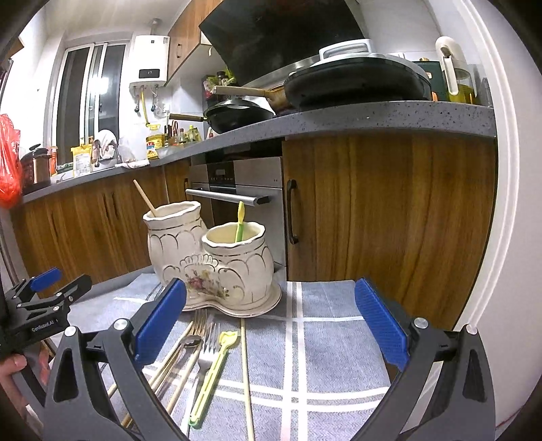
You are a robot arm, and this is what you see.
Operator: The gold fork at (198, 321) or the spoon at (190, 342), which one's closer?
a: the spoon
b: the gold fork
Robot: a
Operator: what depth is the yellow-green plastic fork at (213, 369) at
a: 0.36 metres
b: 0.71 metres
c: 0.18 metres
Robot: c
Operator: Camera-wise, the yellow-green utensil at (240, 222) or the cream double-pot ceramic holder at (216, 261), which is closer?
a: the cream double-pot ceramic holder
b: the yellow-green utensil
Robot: a
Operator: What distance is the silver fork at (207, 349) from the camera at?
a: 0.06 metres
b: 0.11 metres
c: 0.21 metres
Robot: c
